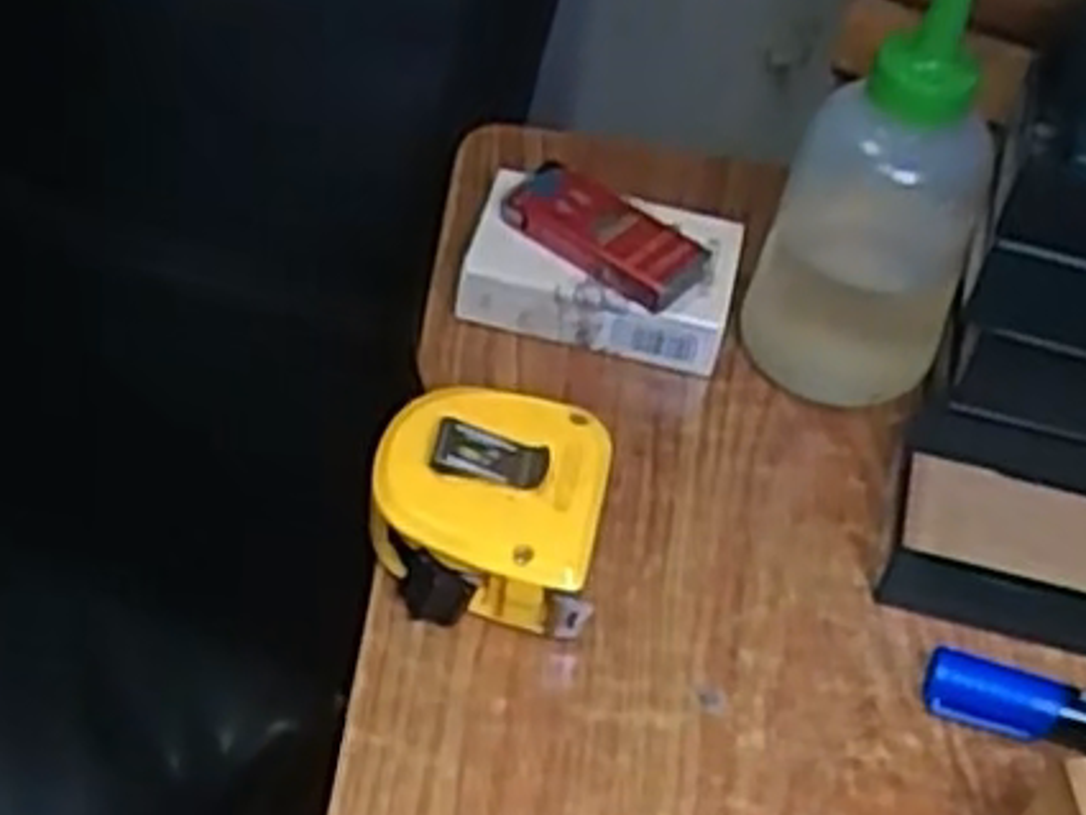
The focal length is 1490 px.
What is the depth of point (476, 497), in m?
0.416
